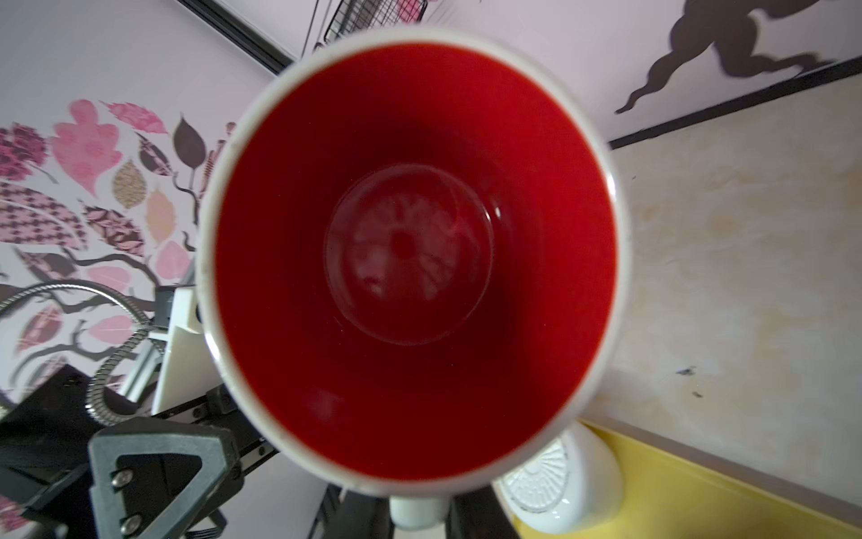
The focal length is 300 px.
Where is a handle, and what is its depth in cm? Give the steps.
Pixel: (416, 509)
Opposite edges: (390, 513), (447, 514)
Span in pixels = √((447 - 390)² + (514 - 513)²) = 57 px
Physical span ≈ 1.2 cm
Depth = focal length × physical span / span in pixels = 300 × 1.2 / 57 = 6.3 cm
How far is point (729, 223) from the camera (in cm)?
30.4
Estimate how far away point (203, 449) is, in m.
0.144
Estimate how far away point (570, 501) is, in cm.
23.9
